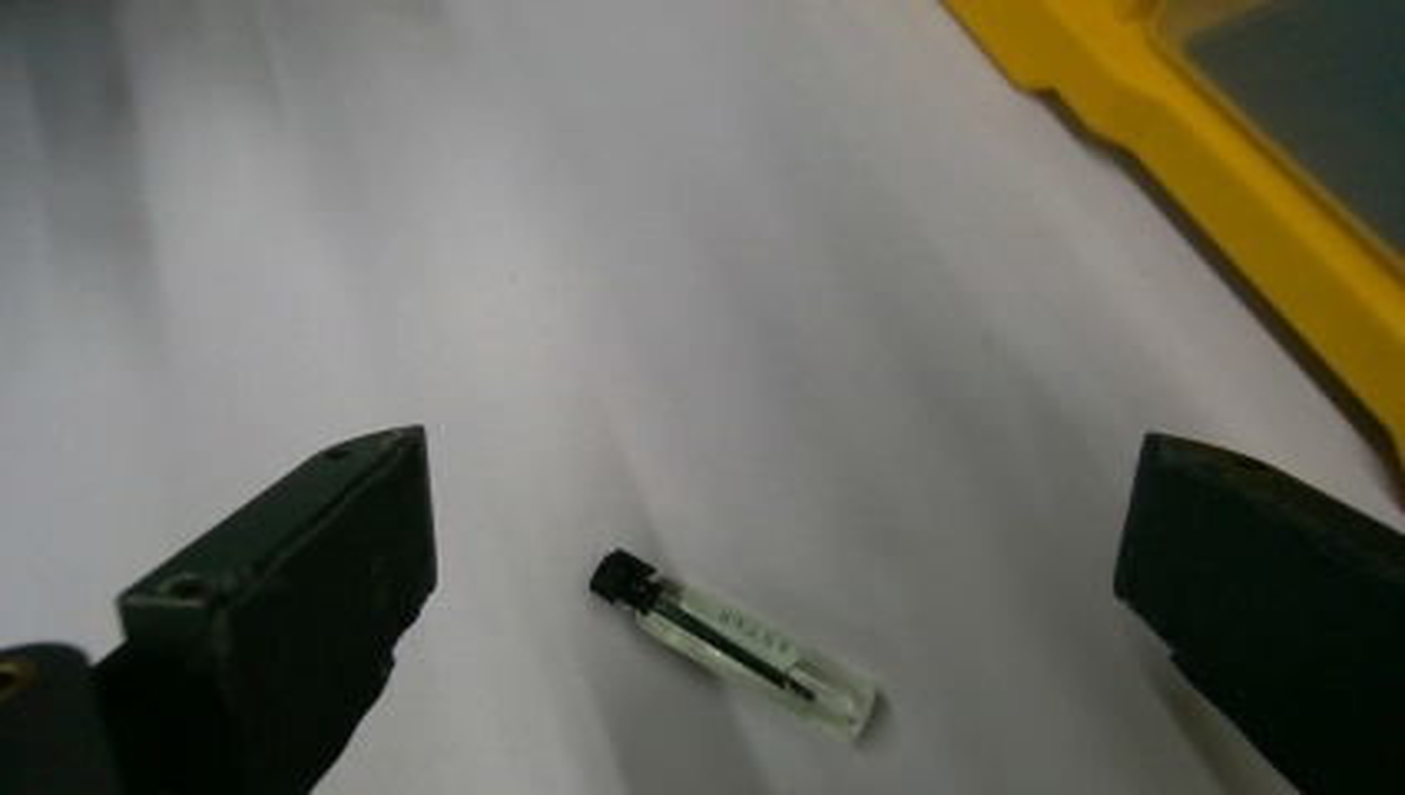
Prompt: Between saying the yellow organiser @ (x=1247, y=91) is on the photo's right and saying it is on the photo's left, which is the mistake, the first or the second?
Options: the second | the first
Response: the second

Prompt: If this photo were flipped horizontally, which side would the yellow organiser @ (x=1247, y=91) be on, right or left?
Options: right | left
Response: left

